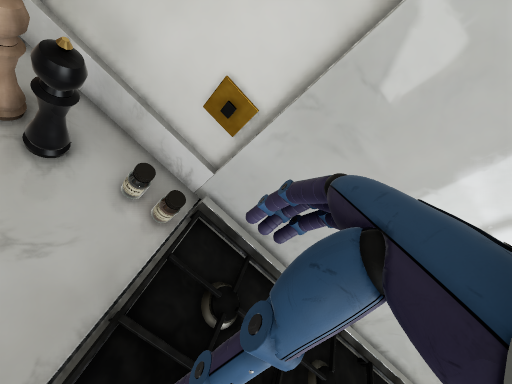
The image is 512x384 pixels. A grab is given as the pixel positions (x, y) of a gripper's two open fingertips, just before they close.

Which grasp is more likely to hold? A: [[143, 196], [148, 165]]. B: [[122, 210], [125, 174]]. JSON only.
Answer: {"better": "A", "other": "finger_hits_object"}

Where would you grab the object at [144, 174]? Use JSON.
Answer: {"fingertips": [[126, 170], [153, 186]]}

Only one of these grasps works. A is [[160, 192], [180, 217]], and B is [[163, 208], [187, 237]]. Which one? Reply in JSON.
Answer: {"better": "A", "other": "finger_hits_object"}

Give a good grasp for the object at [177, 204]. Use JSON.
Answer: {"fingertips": [[159, 195], [180, 215]]}

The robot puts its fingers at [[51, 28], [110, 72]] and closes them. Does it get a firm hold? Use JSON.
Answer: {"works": false, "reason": "misses"}

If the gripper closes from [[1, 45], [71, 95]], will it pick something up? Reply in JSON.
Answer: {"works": false, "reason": "misses"}

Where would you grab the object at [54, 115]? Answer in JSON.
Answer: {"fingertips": [[31, 34], [88, 81]]}

